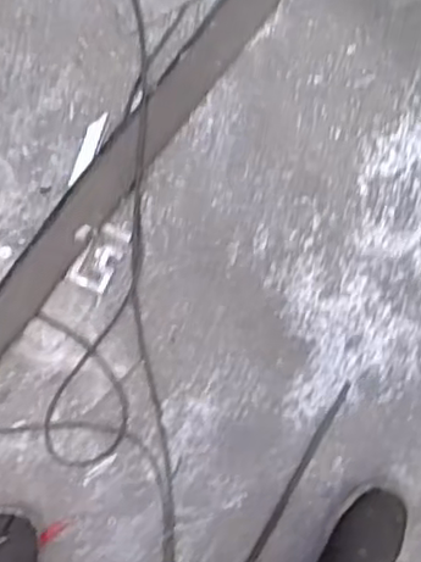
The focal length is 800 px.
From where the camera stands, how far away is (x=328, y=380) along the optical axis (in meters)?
1.114

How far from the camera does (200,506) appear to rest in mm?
1111

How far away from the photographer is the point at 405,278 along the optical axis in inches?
43.78

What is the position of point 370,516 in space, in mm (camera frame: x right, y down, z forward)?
(214, 316, 1067)

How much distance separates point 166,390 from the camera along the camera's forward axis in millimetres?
1102

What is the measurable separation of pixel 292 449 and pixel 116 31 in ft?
2.020

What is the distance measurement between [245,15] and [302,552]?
0.746m

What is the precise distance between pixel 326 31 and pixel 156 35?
0.232 metres

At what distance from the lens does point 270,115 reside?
1095 millimetres

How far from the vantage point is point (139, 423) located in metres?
1.102

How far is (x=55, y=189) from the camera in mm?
1088

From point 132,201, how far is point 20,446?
36.2 cm

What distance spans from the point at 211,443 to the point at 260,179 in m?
0.367

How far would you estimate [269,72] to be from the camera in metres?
1.092

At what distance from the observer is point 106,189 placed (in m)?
1.084

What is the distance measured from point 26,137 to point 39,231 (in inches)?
4.95

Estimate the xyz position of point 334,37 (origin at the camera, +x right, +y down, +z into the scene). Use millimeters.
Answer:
(172, -337, 1099)

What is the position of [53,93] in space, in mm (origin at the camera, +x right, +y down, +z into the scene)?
(-208, -250, 1087)
